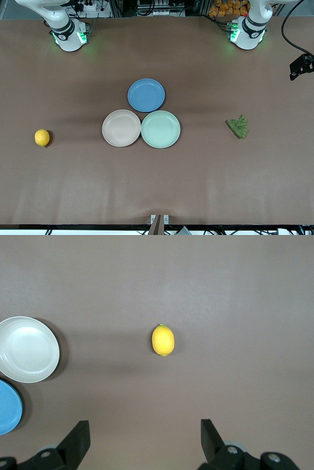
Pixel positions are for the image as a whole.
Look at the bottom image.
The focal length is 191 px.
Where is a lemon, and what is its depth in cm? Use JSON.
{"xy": [163, 340], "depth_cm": 51.9}
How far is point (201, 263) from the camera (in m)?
0.53
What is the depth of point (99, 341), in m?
0.57
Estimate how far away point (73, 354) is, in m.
0.57
